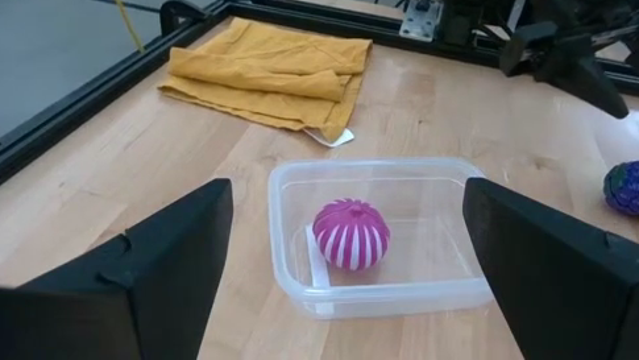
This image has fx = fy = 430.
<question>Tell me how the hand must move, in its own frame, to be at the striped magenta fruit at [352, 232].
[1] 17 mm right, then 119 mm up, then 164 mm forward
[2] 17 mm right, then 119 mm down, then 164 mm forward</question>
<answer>[2]</answer>
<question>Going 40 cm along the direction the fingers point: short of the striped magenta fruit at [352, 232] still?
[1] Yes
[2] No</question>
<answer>[2]</answer>
